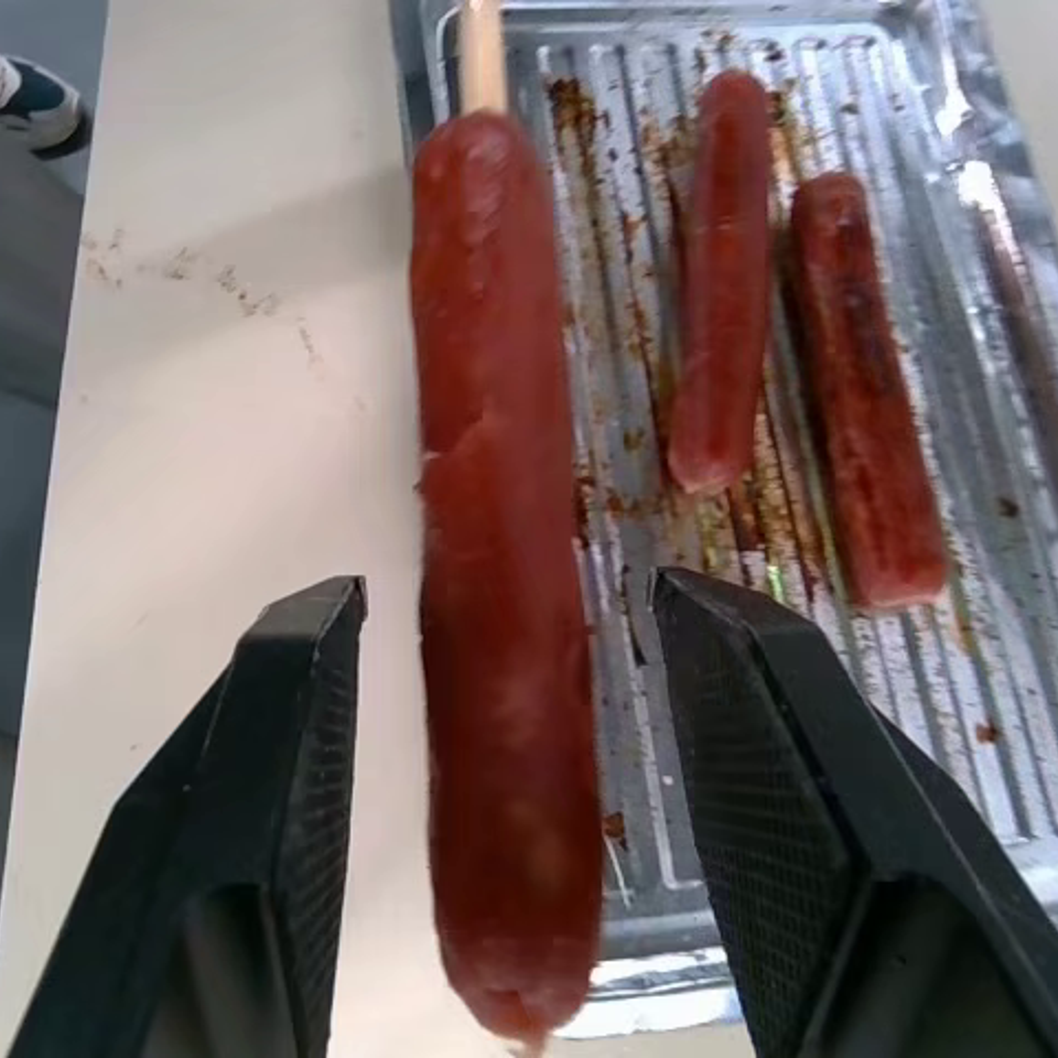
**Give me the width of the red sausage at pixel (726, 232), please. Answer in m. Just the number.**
0.018

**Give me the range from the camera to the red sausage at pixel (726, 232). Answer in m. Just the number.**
0.187

